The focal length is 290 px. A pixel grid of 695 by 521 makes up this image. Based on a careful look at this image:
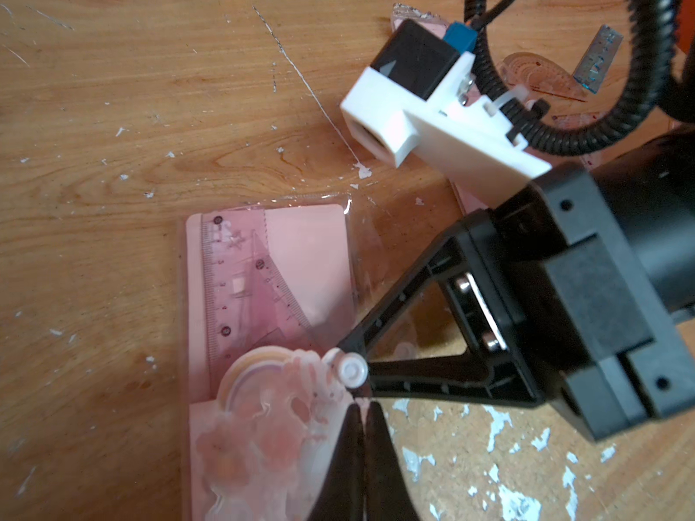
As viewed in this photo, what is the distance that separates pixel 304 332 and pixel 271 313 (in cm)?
2.0

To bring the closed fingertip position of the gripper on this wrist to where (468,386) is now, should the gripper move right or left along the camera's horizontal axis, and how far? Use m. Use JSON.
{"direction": "right", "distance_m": 0.040}

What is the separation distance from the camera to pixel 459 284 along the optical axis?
0.356 feet

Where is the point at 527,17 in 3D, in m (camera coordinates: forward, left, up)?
(0.326, -0.213, 0.269)

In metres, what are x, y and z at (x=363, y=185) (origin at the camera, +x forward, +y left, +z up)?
(0.196, -0.012, 0.048)

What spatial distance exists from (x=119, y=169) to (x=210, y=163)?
1.88 inches

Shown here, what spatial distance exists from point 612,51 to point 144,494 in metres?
0.565

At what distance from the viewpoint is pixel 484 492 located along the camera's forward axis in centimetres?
14.1

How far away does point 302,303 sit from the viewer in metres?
0.161

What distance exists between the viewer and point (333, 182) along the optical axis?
19.3 centimetres

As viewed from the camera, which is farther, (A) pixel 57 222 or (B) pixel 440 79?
(A) pixel 57 222

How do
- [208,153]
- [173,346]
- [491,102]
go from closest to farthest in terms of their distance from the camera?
[491,102] → [173,346] → [208,153]

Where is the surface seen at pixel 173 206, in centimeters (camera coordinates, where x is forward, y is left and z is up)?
(16.8, 9.7, 2.9)

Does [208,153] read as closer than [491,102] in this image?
No

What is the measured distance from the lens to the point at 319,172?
19.4 cm

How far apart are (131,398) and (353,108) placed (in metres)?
0.150

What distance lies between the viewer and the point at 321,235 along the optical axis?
0.581ft

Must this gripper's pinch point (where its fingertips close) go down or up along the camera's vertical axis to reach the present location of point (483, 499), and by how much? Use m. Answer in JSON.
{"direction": "down", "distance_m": 0.060}

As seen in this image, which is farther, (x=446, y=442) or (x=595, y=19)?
(x=595, y=19)

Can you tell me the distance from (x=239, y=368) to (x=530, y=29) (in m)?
0.430

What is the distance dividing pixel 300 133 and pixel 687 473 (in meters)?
0.305

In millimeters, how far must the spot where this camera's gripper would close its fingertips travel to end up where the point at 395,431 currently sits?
61

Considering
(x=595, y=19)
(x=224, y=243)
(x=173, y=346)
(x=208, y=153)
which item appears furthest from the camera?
(x=595, y=19)

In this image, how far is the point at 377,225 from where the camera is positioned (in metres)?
0.186

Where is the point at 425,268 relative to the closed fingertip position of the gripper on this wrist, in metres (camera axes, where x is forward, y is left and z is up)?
(0.019, -0.027, 0.045)

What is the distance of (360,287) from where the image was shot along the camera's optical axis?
0.169 m

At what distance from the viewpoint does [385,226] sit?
18.7 cm
